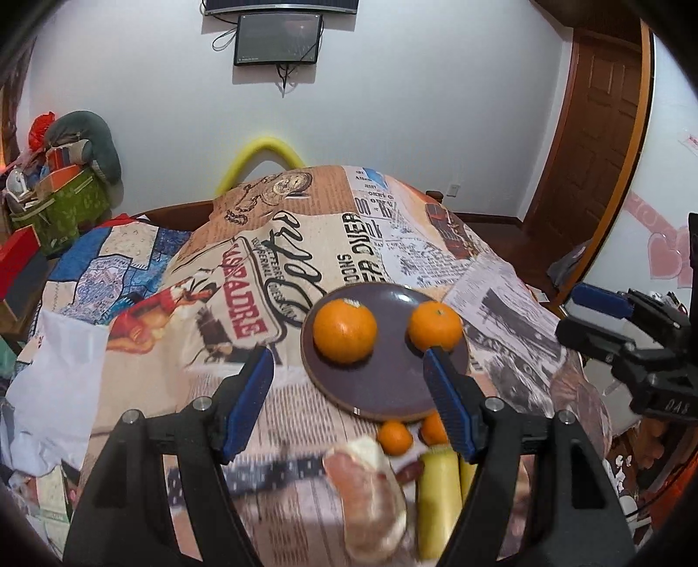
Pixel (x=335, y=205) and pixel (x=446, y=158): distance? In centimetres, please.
Around 136.6 centimetres, point to point.
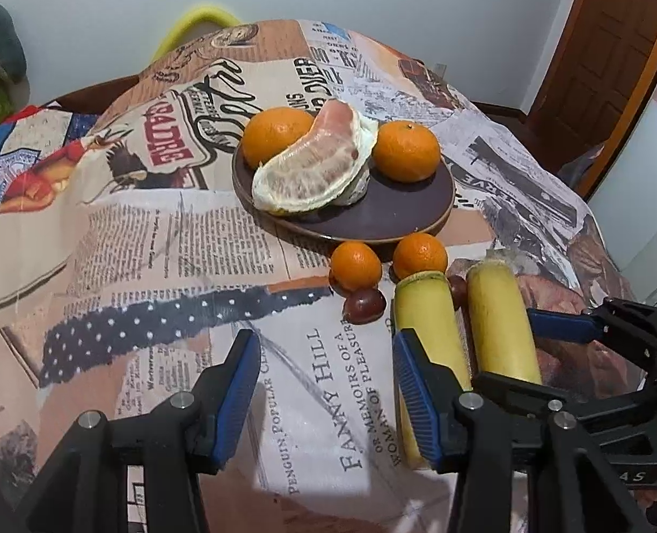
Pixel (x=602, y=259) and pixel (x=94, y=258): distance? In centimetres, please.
Around 49.4 centimetres, point to point.
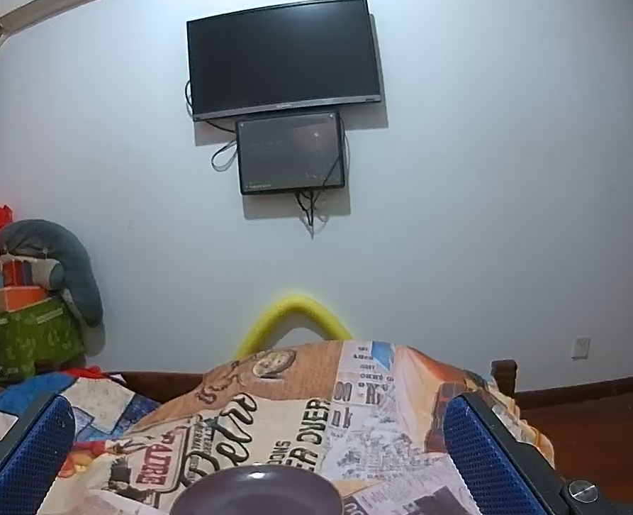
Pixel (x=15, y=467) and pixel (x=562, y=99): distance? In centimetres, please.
Around 194.5 centimetres, point to point.
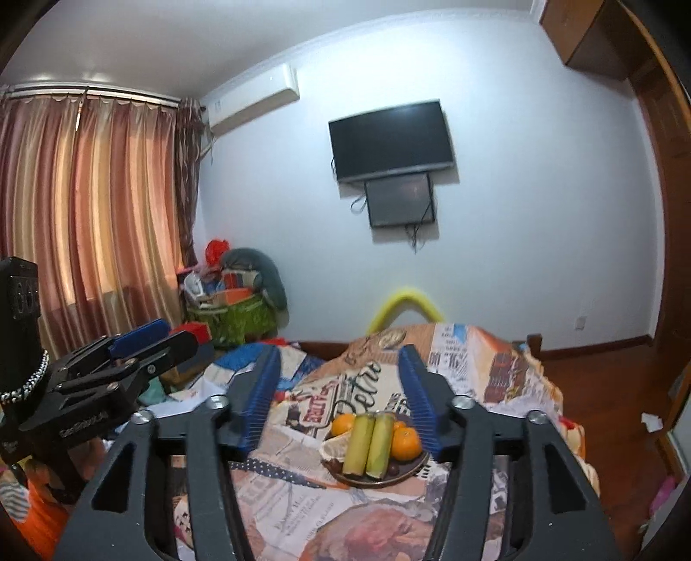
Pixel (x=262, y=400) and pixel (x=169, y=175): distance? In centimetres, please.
Around 236.9 centimetres, point to point.
